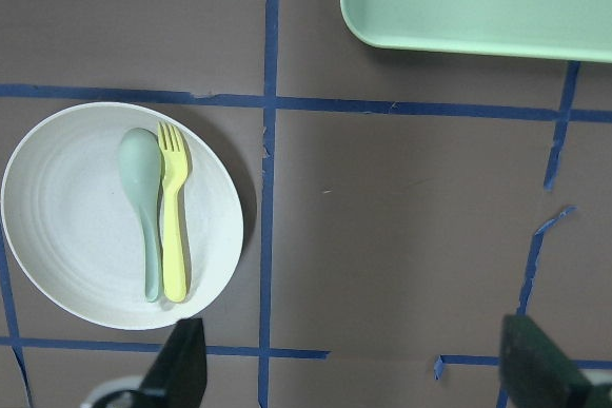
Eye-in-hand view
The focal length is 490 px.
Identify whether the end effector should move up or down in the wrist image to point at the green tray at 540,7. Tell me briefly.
Up, in the camera frame.
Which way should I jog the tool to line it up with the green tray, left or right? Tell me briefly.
Right, that's it.
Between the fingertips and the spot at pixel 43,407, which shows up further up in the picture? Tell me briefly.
The fingertips are further up in the picture.
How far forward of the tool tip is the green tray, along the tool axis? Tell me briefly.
255 mm.
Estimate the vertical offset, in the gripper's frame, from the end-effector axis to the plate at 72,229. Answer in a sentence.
It's 36 mm down.
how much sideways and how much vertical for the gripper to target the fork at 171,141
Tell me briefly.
About 136 mm left and 42 mm up.
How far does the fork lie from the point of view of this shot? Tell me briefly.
Depth: 402 mm.
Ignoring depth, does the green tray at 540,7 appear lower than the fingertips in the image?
No.
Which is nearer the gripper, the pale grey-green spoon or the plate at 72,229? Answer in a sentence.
It's the pale grey-green spoon.
